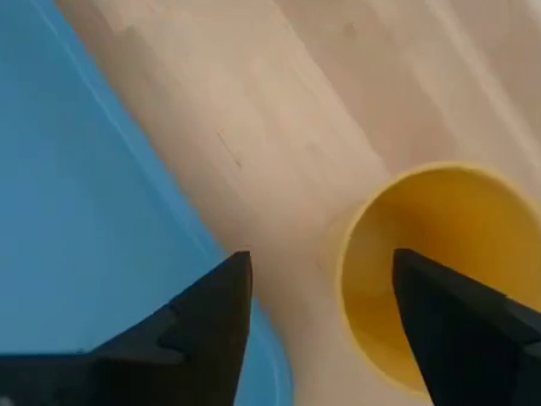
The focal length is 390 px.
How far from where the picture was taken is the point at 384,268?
220 millimetres

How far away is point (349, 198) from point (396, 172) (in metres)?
0.033

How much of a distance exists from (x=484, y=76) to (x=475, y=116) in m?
0.026

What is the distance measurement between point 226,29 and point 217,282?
0.193m

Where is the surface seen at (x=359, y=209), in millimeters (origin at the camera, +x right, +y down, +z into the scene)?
(51, 4, 224)

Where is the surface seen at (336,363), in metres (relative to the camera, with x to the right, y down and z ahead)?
(0.039, 0.094, 0.228)

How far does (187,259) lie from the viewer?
0.224 m

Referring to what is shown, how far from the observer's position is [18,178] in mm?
223

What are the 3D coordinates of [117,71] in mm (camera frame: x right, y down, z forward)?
(-88, -76, 229)

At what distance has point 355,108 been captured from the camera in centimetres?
23.5

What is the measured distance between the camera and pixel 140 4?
231 mm

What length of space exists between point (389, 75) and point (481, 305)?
19.6 centimetres

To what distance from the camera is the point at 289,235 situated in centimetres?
23.0

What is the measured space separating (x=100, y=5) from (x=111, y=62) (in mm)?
34

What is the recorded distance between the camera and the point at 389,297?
0.218m

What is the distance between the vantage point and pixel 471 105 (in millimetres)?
237

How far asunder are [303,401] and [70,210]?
173mm

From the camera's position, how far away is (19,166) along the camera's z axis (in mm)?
223
